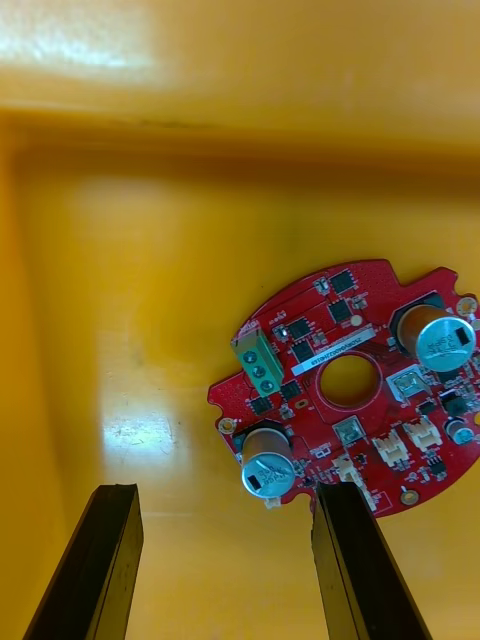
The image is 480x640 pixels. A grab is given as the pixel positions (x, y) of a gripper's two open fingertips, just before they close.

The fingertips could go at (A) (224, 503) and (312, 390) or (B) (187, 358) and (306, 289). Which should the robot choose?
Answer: A

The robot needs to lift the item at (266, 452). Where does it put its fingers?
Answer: [[210, 451], [325, 447]]

